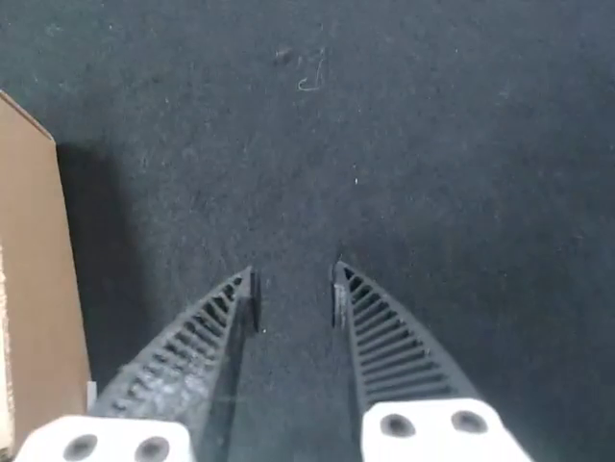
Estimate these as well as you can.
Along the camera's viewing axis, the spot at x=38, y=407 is 0.142 m out.
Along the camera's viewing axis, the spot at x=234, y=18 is 0.236 m out.
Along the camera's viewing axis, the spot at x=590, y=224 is 0.179 m out.
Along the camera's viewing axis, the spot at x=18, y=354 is 0.139 m out.
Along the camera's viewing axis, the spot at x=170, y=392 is 0.087 m out.
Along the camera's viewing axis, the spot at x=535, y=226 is 0.182 m out.
